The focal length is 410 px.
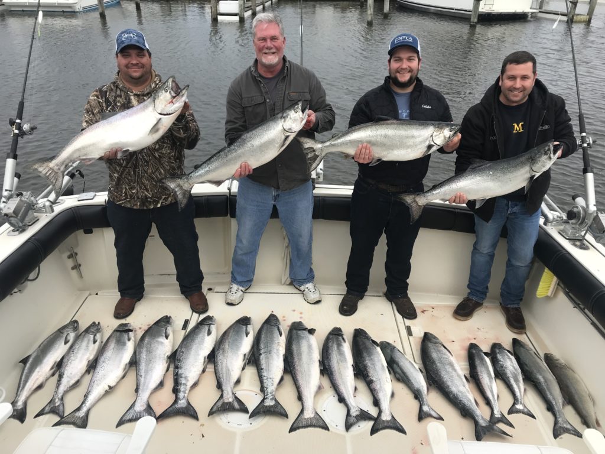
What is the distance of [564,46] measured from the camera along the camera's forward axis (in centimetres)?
2247

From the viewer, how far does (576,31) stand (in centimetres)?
2783

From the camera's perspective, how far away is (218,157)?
3.15 meters

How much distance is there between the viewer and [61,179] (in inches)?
122

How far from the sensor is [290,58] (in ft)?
60.3

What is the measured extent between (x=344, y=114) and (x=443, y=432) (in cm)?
1208

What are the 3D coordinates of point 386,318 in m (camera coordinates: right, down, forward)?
(0.79, 0.86, 3.87)

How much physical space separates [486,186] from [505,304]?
132 centimetres

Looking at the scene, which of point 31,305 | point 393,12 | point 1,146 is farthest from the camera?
point 393,12

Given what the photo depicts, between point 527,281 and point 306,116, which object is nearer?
point 306,116

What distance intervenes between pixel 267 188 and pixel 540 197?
7.26 ft

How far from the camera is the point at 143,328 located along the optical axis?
12.0 ft

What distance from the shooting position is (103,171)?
1050cm

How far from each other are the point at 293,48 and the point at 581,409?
2074 cm

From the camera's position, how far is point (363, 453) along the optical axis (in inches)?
105

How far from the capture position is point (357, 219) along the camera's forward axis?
141 inches

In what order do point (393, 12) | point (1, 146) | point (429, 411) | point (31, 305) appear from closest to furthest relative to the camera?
point (429, 411) < point (31, 305) < point (1, 146) < point (393, 12)

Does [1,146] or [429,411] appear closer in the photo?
[429,411]

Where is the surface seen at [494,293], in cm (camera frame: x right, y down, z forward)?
(194, 67, 413)

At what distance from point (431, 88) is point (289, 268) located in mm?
2156

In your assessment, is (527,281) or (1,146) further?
(1,146)

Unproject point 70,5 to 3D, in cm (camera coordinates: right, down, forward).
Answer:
(-1717, -1638, 3030)

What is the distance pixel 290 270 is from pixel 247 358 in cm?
109
